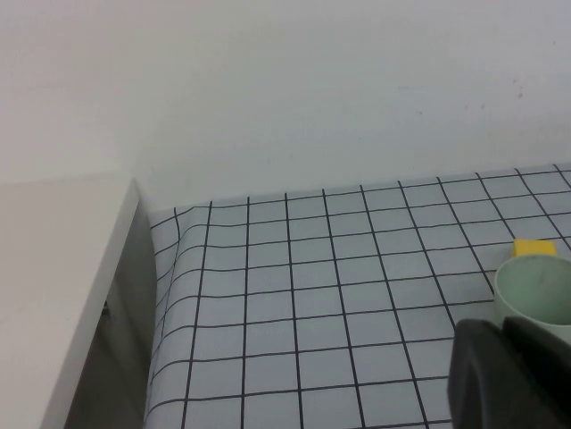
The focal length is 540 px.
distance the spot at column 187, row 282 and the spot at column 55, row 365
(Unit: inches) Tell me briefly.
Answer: Just about 7.0 inches.
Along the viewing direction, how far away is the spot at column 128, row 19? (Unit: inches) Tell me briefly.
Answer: 23.1 inches, roughly.
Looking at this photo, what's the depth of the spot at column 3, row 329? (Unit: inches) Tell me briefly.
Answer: Depth: 19.6 inches.
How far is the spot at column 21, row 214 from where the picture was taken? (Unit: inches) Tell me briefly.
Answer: About 25.8 inches.
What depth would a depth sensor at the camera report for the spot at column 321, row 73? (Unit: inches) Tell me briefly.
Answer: Approximately 24.8 inches.
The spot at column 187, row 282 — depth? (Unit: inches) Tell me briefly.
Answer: The camera is 23.8 inches from the spot at column 187, row 282.
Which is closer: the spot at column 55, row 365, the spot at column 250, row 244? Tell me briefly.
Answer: Should be the spot at column 55, row 365.
